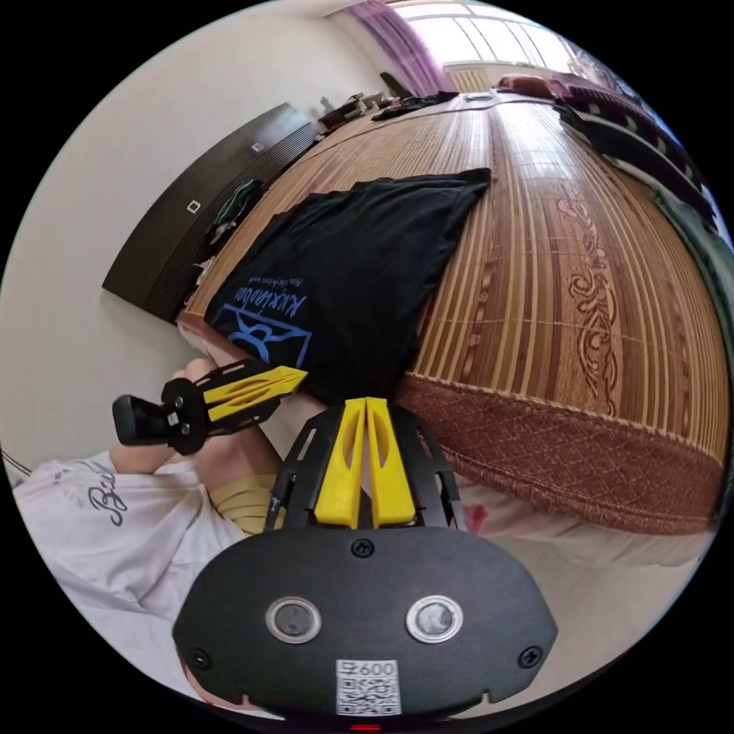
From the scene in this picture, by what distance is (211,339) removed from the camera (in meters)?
0.61

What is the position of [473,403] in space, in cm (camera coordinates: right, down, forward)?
(10.7, 2.6, 20.0)

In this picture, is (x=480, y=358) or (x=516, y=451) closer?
(x=516, y=451)

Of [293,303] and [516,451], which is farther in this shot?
[293,303]

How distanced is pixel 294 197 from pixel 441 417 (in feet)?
3.46

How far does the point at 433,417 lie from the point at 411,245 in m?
0.26

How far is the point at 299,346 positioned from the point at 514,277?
33.7cm

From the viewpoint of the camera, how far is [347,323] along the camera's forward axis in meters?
0.32

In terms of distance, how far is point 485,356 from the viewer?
0.21 m

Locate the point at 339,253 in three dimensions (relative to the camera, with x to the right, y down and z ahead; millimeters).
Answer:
(-54, -239, 377)

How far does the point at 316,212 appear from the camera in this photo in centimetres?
50.4

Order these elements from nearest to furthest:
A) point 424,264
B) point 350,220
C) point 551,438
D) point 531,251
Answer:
point 551,438 → point 531,251 → point 424,264 → point 350,220

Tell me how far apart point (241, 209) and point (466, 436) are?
177.3 centimetres

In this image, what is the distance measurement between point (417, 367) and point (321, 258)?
311 millimetres

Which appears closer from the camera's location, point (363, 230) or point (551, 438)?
point (551, 438)

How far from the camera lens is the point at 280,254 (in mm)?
507

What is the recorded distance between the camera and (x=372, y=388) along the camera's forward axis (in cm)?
27.3

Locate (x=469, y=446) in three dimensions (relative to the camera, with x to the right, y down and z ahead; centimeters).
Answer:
(9.8, 6.6, 18.7)

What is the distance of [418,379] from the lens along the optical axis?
25.6cm

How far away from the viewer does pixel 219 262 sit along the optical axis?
96.4 cm

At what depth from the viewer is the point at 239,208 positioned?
1.05 metres

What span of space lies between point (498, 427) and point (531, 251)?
21.5cm

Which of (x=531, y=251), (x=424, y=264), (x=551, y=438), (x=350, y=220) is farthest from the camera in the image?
(x=350, y=220)
